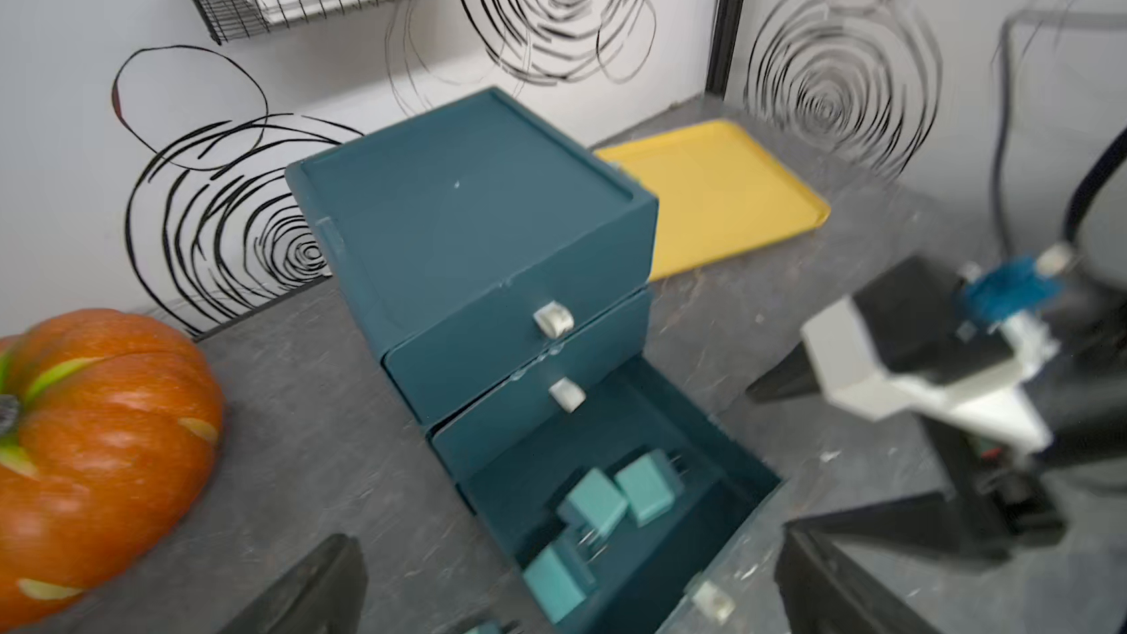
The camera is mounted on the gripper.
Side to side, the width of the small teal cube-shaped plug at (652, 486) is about 46 mm.
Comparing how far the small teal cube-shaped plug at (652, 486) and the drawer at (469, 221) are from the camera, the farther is the small teal cube-shaped plug.
